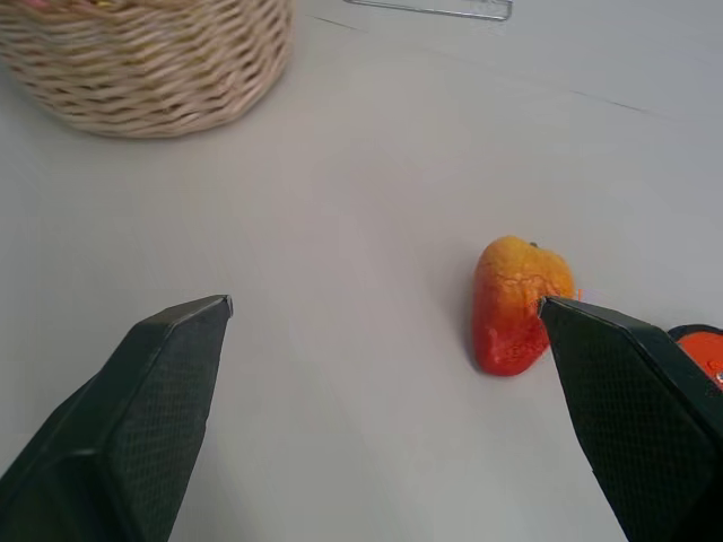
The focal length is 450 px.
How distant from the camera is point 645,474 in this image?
6.6 cm

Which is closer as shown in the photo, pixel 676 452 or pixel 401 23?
pixel 676 452

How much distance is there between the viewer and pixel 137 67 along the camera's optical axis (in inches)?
9.72

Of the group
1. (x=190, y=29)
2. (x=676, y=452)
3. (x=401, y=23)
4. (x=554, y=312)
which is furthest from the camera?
(x=401, y=23)

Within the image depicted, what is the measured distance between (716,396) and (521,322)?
0.509ft

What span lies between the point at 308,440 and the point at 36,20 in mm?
246

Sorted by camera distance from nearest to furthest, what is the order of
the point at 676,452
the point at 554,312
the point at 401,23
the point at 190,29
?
the point at 676,452 < the point at 554,312 < the point at 190,29 < the point at 401,23

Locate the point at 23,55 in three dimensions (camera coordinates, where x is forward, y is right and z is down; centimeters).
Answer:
(24.3, -18.3, -11.8)

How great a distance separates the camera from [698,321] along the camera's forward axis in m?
0.253

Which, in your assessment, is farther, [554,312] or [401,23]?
[401,23]

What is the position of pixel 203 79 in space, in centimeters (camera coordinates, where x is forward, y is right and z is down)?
(26.7, -9.1, -11.5)

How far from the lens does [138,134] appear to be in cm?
28.3

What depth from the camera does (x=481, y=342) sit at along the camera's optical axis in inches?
8.87

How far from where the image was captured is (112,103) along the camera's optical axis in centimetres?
26.2

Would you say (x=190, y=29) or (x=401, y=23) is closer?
(x=190, y=29)

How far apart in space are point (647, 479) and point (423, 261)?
208 millimetres

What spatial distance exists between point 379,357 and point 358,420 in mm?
35

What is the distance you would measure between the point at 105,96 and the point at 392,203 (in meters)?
0.182

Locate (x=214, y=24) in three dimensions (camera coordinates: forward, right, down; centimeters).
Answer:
(24.9, -8.0, -13.9)

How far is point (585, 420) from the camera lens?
0.271ft

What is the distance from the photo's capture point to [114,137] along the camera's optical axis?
11.80 inches

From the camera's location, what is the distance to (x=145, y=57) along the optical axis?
0.243 meters

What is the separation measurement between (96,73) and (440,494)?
0.943 feet
